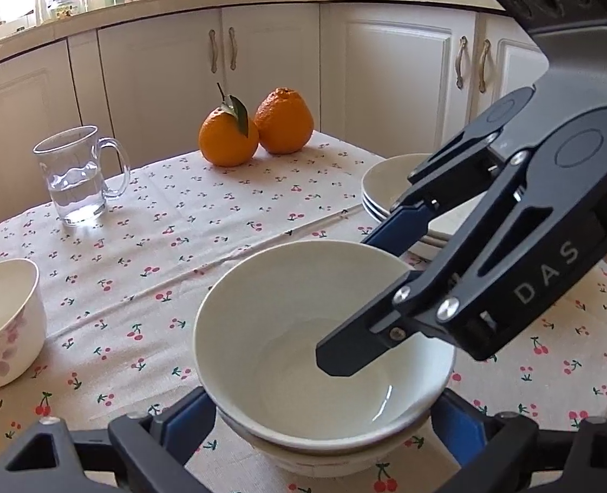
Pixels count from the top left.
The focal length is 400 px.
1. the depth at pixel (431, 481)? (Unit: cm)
16.9
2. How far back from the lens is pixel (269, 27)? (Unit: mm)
1192
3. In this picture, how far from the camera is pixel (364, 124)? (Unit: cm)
131.7
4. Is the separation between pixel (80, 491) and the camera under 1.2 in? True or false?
false
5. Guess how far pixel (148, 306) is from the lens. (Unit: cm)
29.1
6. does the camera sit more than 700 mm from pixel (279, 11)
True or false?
true
